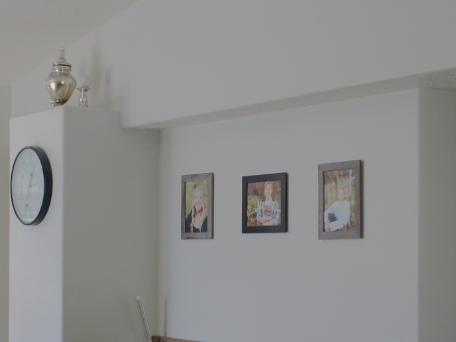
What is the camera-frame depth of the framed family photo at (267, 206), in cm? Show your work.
Edges: (265, 174), (265, 233)
True span across the line of sight ~ 34.8 cm
Span in pixels = 233 - 174 = 59 px
Focal length ~ 1020 px
Distance = focal length * true span / span in pixels = 1020 * 34.8 / 59 = 601.6 cm
